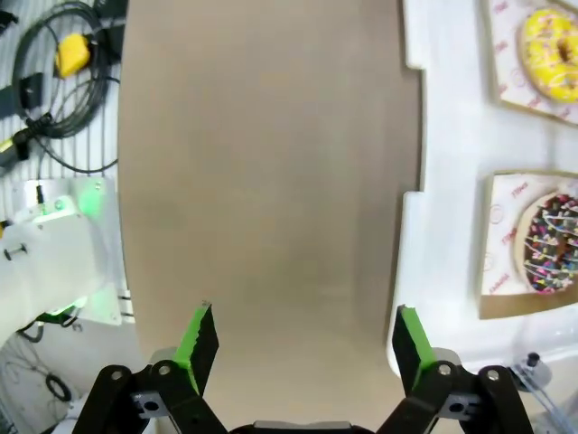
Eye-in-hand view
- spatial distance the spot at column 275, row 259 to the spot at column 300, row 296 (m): 0.041
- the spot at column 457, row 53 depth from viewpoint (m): 0.230
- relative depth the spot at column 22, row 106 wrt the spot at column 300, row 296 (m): 0.105
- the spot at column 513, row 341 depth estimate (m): 0.280
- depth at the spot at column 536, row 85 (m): 0.220
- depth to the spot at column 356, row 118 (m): 0.256
